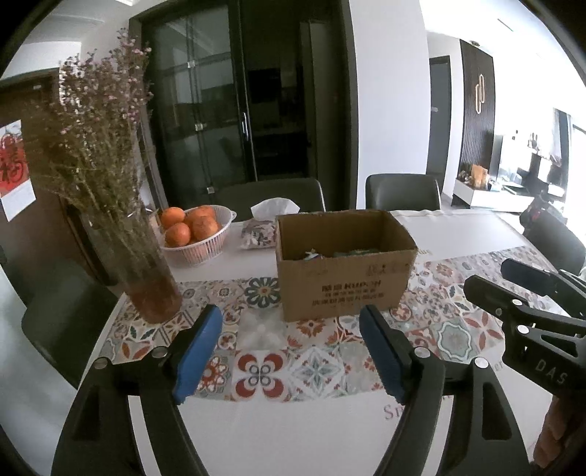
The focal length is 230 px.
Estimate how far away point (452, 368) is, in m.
0.066
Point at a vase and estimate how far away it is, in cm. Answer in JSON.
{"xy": [147, 264], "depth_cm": 36.6}
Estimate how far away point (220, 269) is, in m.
0.559
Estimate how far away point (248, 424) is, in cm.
25.6
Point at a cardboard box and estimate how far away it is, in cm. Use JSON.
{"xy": [344, 278], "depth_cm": 34.9}
